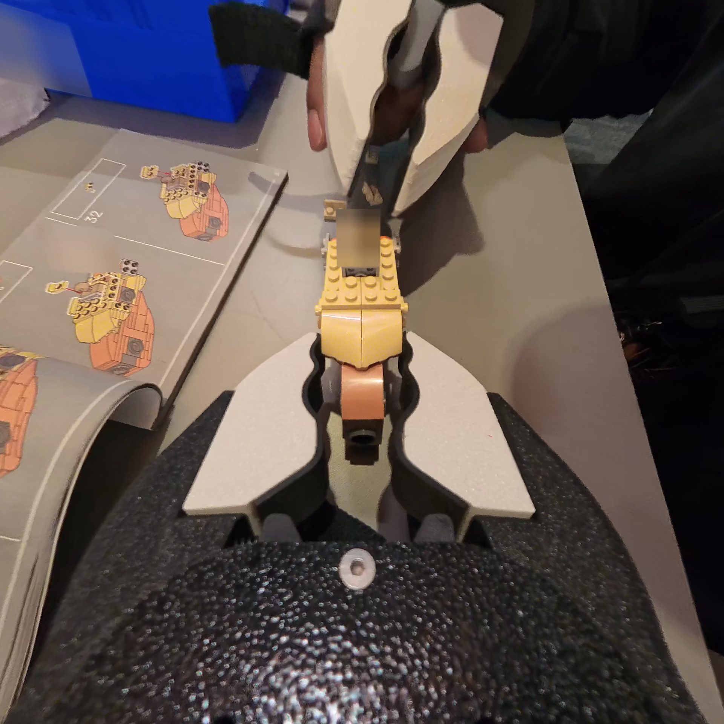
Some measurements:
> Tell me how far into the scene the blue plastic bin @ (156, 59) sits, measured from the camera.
Its depth is about 20.6 centimeters.
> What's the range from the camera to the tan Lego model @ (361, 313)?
12.1 centimeters, roughly.
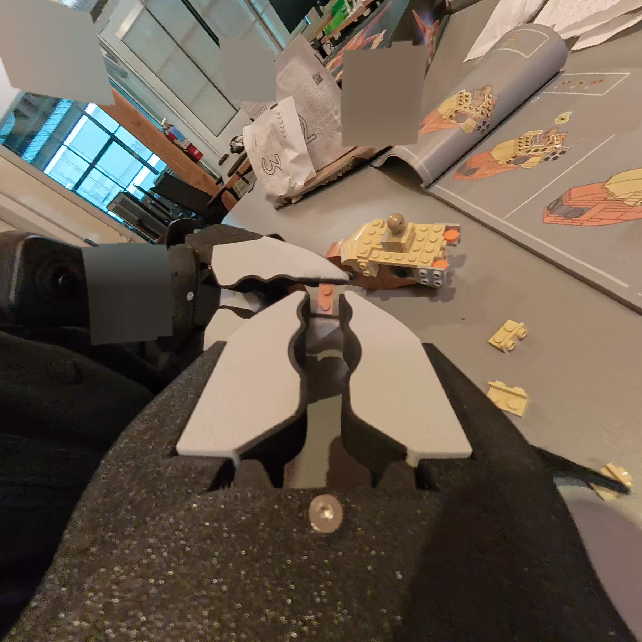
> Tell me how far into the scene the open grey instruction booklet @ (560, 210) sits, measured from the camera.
Its depth is about 16.2 centimeters.
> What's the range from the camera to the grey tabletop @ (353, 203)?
34.3 centimeters, roughly.
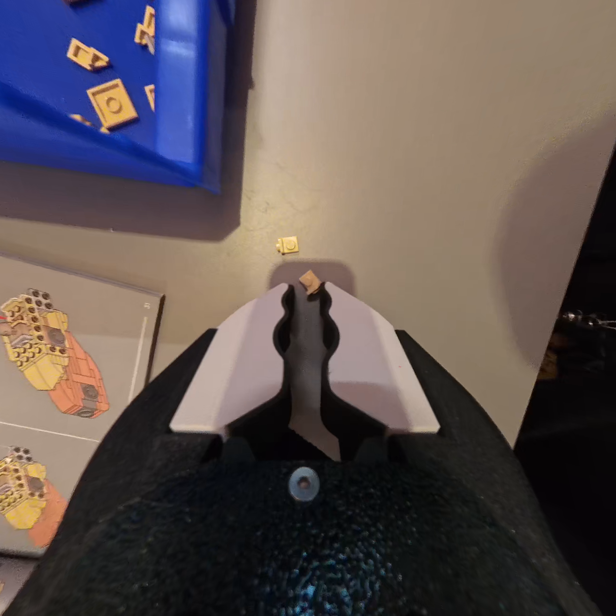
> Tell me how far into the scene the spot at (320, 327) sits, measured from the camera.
Its depth is about 15.3 centimeters.
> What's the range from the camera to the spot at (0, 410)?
14.4 centimeters, roughly.
